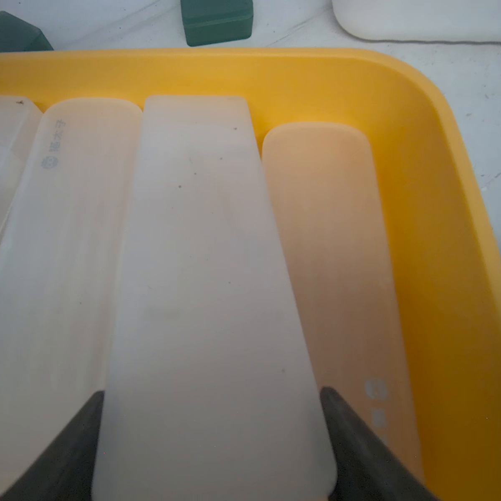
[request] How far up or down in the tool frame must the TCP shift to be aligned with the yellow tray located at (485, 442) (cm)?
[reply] You'd move 3.0 centimetres down.
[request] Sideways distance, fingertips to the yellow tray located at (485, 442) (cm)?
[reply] Roughly 11.0 centimetres to the right.
